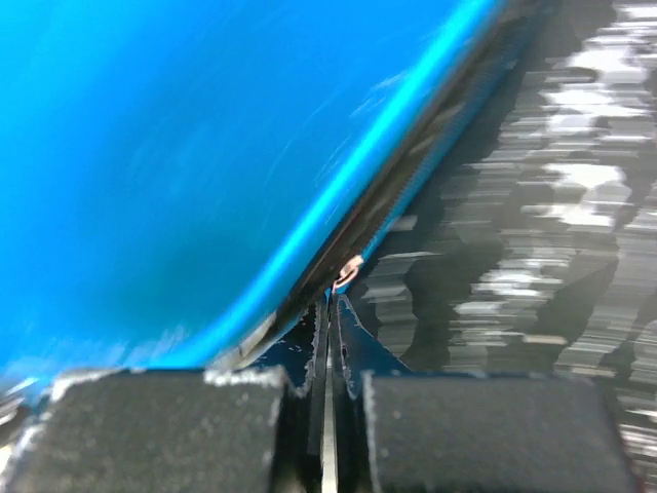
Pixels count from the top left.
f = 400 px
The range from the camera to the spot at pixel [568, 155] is 241 mm.
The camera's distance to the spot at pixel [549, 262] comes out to 224 mm.
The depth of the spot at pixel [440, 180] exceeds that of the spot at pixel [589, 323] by 36 mm.
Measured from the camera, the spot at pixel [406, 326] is 226 mm away.
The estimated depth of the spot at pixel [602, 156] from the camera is 238 mm.
